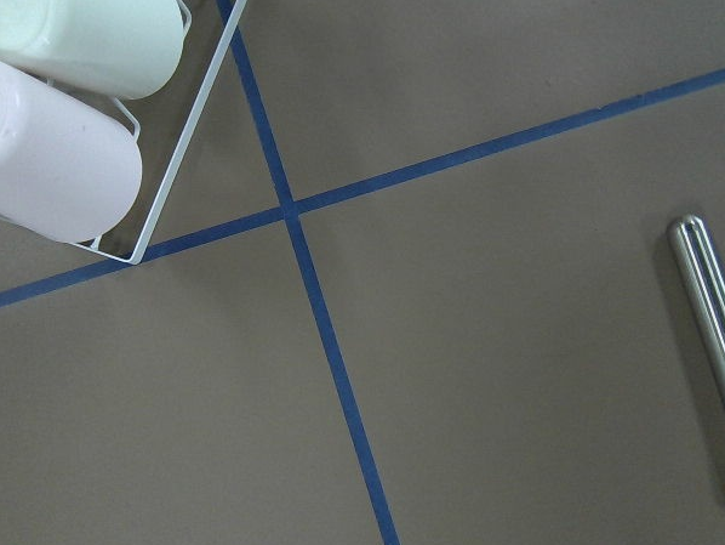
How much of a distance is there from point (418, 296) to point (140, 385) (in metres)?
0.20

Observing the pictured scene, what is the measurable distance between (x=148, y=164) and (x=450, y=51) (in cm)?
22.9

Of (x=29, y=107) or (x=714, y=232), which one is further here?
(x=714, y=232)

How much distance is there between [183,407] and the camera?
381mm

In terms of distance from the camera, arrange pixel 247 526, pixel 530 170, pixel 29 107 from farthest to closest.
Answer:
pixel 530 170 > pixel 247 526 > pixel 29 107

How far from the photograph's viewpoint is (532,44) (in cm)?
40.7

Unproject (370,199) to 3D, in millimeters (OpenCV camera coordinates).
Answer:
(6, -51, 395)

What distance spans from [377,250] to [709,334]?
229 millimetres

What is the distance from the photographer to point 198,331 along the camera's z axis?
0.39 meters

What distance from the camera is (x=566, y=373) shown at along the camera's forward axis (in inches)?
15.11

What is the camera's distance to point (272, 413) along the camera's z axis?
1.249 ft

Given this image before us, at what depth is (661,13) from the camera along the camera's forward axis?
409 millimetres

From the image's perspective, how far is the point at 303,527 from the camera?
0.37m

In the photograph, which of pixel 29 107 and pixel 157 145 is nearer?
pixel 29 107

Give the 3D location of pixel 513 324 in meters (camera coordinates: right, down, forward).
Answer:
(0.104, 0.036, 0.387)

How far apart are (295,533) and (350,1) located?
0.37 m

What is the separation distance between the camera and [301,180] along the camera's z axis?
0.40m

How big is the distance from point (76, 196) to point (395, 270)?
0.662ft

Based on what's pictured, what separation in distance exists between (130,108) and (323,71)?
0.14 meters

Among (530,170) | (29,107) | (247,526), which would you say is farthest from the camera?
(530,170)

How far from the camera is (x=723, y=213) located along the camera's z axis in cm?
39.5

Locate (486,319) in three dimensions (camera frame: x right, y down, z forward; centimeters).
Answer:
(8.5, 3.3, 38.7)

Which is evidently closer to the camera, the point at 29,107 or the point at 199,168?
the point at 29,107
